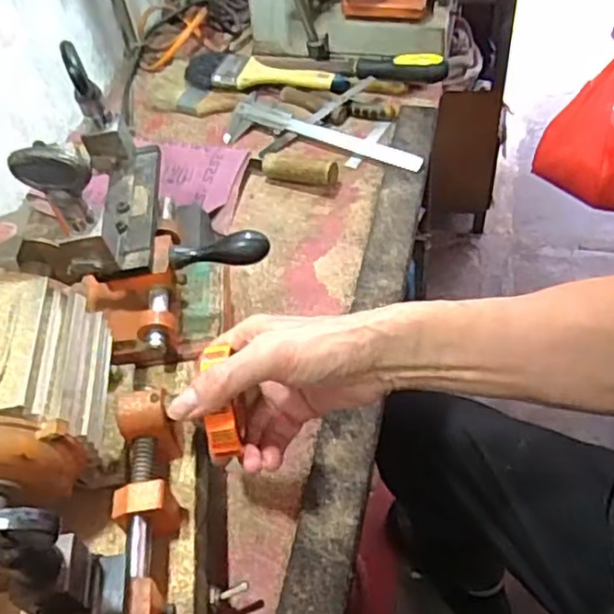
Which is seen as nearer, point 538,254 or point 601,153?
point 601,153

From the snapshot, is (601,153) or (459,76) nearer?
(601,153)

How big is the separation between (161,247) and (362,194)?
24.6 centimetres

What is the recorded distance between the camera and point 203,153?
2.307ft

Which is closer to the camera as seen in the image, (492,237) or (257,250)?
(257,250)

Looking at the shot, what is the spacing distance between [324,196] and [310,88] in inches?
6.66

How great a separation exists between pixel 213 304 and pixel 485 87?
41.49 inches

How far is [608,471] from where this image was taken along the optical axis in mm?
575

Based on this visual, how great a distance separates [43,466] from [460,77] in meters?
1.231

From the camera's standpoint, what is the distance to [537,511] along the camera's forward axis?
23.43 inches

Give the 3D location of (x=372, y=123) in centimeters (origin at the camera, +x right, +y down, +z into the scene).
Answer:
(7.5, -20.8, 74.0)

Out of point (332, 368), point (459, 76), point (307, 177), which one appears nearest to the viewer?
point (332, 368)

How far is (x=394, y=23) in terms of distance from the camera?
787 millimetres

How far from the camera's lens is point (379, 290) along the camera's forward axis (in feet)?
1.905

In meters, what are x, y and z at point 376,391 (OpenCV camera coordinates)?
(0.044, 0.052, 0.415)

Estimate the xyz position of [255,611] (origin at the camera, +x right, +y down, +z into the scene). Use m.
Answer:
(-0.032, 0.194, 0.436)

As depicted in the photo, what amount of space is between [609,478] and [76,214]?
0.485 meters

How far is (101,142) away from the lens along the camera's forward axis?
537mm

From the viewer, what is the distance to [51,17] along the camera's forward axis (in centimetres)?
71.9

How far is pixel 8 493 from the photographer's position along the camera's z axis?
37.2 centimetres

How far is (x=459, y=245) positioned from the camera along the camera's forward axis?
59.31 inches

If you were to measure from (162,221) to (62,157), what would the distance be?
0.449 ft

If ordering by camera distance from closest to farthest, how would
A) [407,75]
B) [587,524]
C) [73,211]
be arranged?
1. [73,211]
2. [587,524]
3. [407,75]
